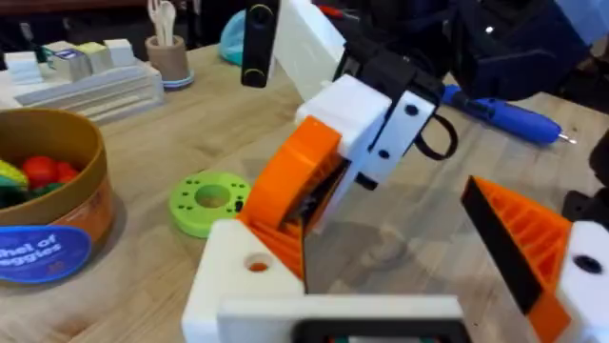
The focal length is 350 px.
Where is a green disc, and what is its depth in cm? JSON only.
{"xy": [207, 198], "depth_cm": 38.5}
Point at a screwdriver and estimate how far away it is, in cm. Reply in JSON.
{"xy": [529, 125], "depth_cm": 57.2}
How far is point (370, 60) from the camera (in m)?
0.20
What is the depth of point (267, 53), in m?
0.31
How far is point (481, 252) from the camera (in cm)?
38.2
